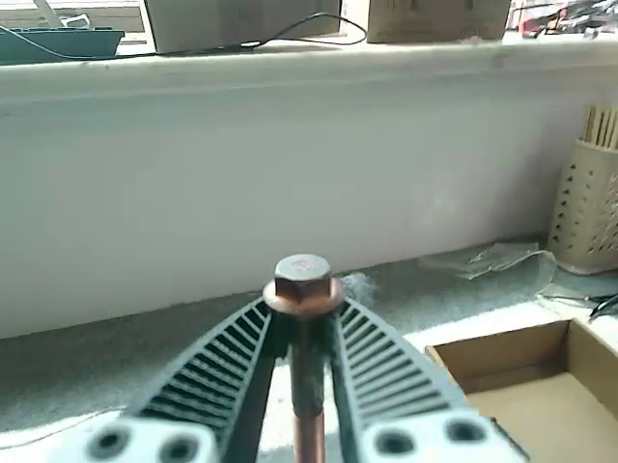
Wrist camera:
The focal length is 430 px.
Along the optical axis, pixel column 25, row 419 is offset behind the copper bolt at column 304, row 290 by 0.254 meters.
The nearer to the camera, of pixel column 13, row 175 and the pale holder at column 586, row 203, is pixel column 13, row 175.
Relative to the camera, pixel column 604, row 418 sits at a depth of 0.356 meters.
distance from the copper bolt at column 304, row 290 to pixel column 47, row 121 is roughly 0.372 meters
